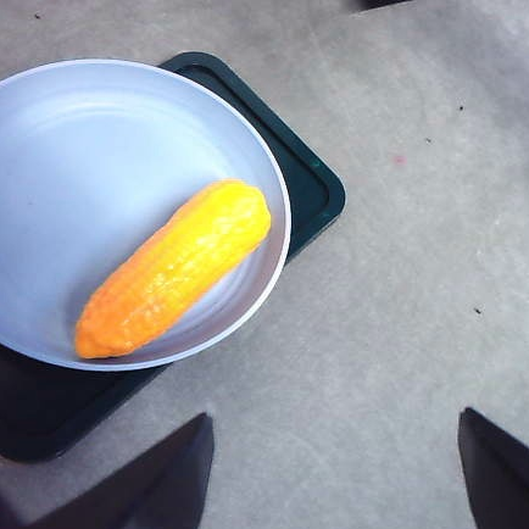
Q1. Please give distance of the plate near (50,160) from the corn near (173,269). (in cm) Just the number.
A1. 11.7

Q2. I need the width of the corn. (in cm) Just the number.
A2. 4.2

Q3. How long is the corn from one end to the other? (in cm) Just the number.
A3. 13.4

